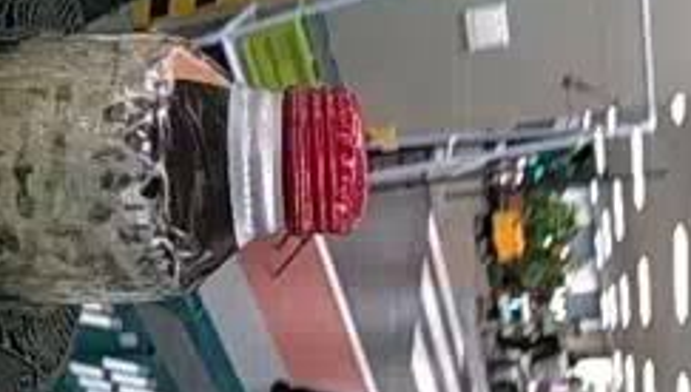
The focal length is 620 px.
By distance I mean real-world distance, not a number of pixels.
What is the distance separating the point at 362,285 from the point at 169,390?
399.5 centimetres

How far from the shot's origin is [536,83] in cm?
201.2

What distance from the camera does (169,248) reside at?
134 mm

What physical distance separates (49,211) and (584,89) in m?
2.06

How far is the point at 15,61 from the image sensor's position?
0.14 meters

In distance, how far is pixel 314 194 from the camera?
0.495 ft

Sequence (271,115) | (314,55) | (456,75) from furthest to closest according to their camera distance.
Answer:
(456,75)
(314,55)
(271,115)

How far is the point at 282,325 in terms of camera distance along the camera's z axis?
343.6 cm

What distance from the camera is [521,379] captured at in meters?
4.83

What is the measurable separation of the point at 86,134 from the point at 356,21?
6.470 feet

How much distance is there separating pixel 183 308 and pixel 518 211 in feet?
14.04

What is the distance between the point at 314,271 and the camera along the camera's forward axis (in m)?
3.90

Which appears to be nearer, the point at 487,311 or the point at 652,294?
the point at 652,294

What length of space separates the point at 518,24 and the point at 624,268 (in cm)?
280.7

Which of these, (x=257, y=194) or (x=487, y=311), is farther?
(x=487, y=311)

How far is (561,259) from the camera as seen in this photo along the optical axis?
4502mm

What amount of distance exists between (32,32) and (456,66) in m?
1.98

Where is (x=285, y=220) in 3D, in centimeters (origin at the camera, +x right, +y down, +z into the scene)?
(-1.5, 0.6, 15.4)

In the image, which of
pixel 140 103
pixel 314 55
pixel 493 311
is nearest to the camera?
pixel 140 103

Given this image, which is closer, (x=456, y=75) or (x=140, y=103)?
(x=140, y=103)

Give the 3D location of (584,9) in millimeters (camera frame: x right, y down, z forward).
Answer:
(709, -557, 1856)

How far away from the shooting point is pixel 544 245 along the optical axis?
14.733 feet

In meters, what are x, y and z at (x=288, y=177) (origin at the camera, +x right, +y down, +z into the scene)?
(-0.014, -0.005, 0.150)
